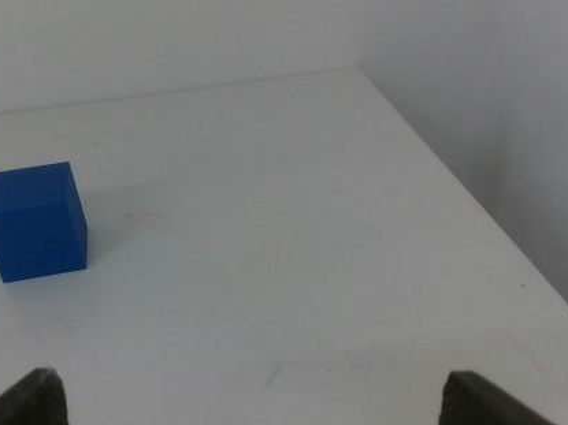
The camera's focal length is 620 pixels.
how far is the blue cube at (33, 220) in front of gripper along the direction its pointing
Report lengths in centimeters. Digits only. 24.3
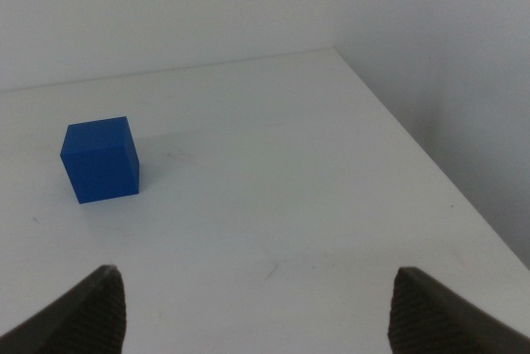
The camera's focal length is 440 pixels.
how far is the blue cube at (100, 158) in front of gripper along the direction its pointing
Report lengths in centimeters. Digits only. 24.3
